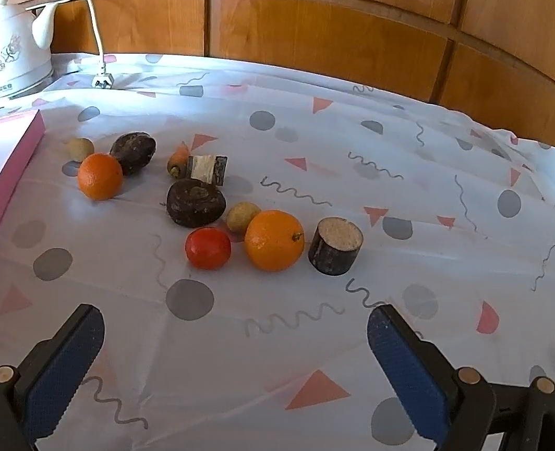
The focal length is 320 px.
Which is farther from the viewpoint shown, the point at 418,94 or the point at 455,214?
the point at 418,94

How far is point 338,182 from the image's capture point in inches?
12.17

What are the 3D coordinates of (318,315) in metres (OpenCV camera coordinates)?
(0.027, 0.057, 0.199)

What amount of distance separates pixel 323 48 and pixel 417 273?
0.369 meters

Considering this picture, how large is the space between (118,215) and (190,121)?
16.8 centimetres

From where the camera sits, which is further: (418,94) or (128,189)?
(418,94)

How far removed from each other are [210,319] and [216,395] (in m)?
0.049

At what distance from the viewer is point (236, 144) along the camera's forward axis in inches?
12.96

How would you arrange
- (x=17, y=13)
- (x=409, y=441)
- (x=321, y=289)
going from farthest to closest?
(x=17, y=13)
(x=321, y=289)
(x=409, y=441)

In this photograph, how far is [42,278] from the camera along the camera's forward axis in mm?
172

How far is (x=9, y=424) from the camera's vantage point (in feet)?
0.129

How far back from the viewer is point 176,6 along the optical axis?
1.324ft

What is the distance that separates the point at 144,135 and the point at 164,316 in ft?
0.556

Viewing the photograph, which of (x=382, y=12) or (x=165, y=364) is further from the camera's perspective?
(x=382, y=12)

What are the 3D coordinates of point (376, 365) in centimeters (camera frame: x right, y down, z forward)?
(6.2, 8.4, 17.6)

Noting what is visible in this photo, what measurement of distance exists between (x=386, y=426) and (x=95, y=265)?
209 millimetres

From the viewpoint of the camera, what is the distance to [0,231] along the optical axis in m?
0.187

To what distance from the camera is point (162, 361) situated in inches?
6.16

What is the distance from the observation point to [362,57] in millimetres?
439

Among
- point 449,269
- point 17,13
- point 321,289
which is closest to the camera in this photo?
point 321,289

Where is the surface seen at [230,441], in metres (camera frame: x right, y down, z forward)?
(-0.019, 0.107, 0.131)

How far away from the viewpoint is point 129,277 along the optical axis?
0.627ft

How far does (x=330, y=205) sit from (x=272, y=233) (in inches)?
3.78
